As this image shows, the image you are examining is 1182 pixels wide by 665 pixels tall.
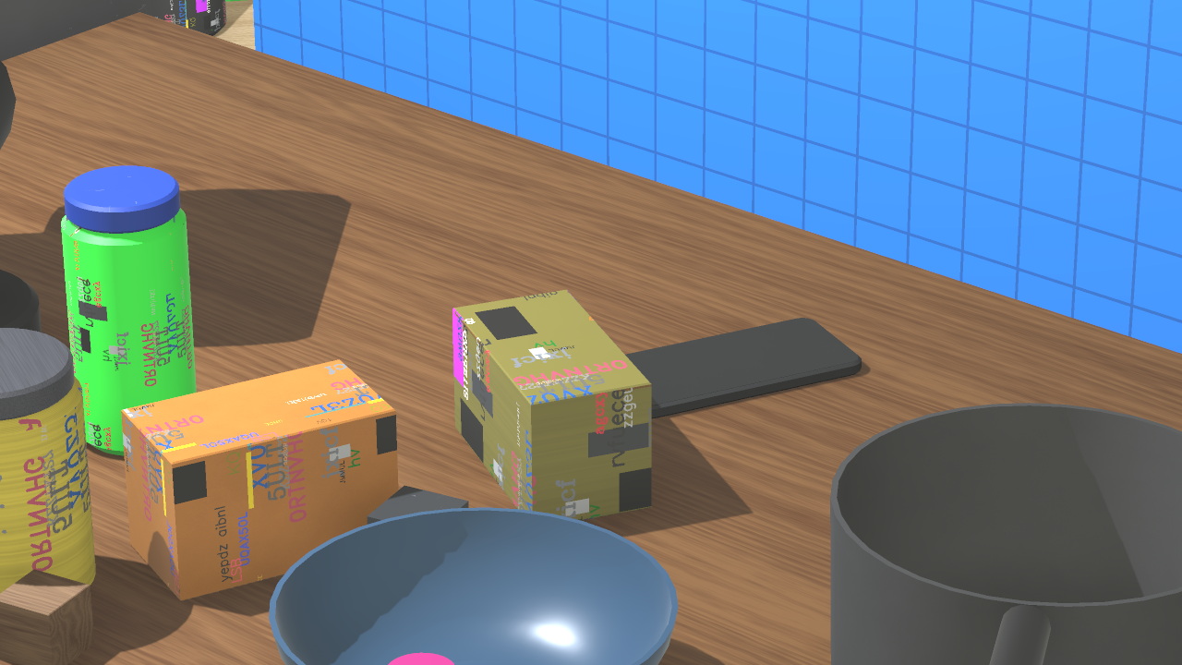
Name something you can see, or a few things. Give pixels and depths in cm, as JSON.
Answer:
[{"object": "jar", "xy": [126, 295], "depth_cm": 189.4}]

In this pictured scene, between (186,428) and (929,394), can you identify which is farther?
(929,394)

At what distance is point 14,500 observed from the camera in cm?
174.4

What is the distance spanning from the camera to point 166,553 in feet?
5.904

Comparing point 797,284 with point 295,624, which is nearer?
point 295,624

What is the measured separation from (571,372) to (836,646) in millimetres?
269

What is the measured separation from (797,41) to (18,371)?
758 millimetres

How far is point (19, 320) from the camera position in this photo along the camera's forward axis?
2.021 metres

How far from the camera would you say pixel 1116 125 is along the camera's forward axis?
2192 millimetres

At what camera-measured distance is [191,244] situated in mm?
2200

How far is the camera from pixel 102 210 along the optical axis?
187.7 cm

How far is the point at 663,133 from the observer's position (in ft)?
8.042

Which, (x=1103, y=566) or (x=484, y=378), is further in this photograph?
(x=484, y=378)

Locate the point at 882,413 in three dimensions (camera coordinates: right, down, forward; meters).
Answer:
(0.162, 0.045, 1.984)

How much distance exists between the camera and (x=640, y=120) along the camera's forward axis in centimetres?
246.2

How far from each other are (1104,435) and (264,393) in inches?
16.93

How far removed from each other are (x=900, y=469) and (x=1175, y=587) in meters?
0.147

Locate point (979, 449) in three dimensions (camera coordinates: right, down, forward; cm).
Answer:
(19.0, 5.7, 174.0)
